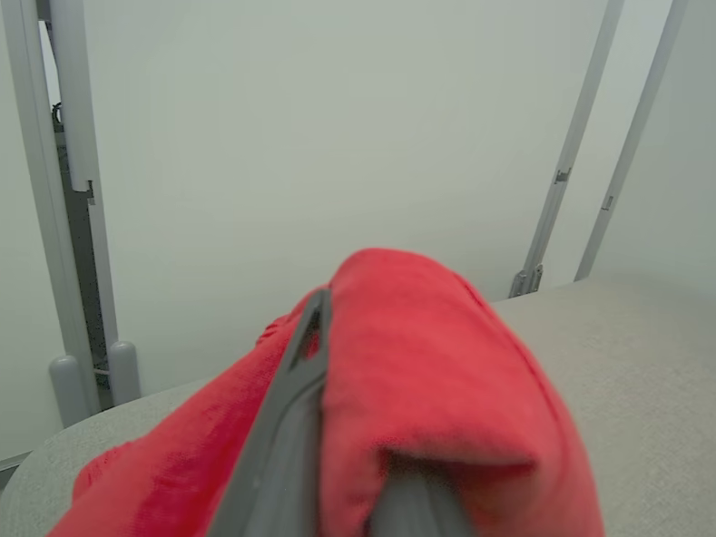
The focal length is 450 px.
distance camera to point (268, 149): 68.5 cm
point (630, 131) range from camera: 102.6 cm
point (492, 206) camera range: 106.7 cm
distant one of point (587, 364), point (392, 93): point (392, 93)
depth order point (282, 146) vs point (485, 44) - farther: point (485, 44)
